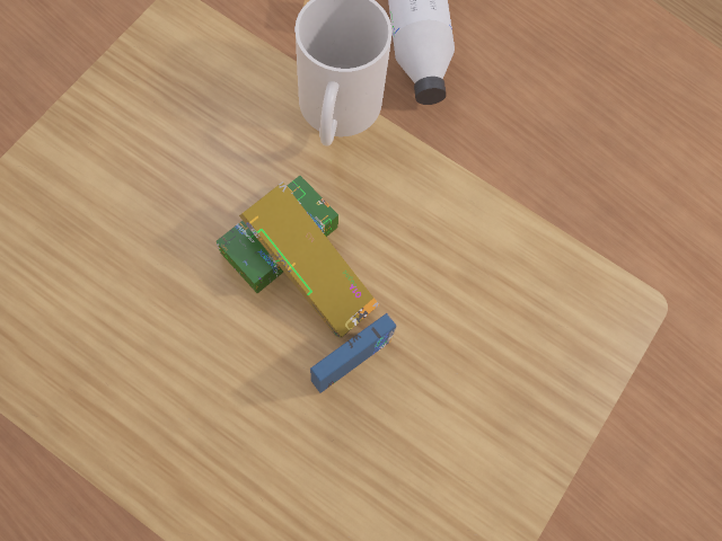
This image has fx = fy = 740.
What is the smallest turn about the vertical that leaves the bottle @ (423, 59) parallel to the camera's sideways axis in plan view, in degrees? 85
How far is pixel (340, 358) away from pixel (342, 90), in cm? 23.5
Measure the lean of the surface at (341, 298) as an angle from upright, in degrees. 68
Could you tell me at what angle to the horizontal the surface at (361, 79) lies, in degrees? 90
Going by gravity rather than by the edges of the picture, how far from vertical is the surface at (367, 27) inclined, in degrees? 0
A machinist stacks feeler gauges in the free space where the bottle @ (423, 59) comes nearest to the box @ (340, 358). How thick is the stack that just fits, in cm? 22.6
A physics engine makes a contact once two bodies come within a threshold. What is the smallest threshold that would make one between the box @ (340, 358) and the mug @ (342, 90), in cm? 16.8
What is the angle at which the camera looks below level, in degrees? 71
